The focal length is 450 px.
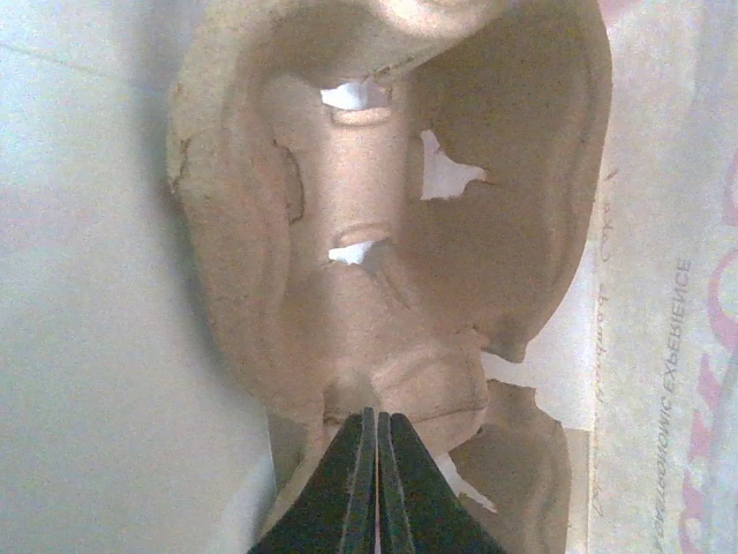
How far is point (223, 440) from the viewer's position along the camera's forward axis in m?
0.147

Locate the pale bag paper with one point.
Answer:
[669,346]

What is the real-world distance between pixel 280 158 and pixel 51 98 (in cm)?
5.6

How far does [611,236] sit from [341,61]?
97 mm

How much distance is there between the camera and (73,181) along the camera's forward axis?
11.3 cm

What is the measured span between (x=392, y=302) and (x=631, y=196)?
0.257 feet

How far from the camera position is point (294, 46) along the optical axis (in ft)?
0.330

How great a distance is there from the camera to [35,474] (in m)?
0.115

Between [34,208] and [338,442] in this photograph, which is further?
[34,208]

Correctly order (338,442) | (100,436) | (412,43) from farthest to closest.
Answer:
1. (100,436)
2. (412,43)
3. (338,442)

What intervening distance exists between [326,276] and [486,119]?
65 mm

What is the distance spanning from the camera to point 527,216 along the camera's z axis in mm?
128

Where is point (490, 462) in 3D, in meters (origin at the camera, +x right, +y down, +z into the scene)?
(0.040, 0.058, 0.142)

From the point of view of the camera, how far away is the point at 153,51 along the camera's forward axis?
121 millimetres

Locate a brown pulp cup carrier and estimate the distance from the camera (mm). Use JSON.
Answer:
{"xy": [381, 231], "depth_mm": 142}

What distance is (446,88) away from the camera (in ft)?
0.436

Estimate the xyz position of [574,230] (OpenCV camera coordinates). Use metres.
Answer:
(0.059, -0.013, 0.125)

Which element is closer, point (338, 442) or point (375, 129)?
point (338, 442)

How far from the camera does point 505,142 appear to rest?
129mm
